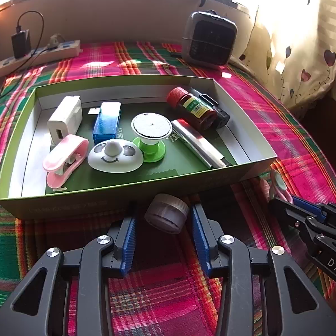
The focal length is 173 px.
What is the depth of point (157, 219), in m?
0.11
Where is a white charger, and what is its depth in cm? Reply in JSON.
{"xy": [64, 119], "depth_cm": 12.8}
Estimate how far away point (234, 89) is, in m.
0.31
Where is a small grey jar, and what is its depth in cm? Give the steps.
Position in the image: (166, 218)
Opposite edges: (149, 204), (185, 221)
Span in pixels = sqrt((185 - 149)^2 + (221 - 204)^2) = 40 px
Actual span ≈ 2.6 cm
Distance from the camera = focal length * actual span / span in pixels = 173 * 2.6 / 40 = 11.2 cm
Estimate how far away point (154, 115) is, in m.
0.15
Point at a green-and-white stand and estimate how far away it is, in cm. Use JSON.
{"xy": [151, 137], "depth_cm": 13.3}
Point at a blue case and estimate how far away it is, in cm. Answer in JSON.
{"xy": [107, 122], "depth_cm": 15.7}
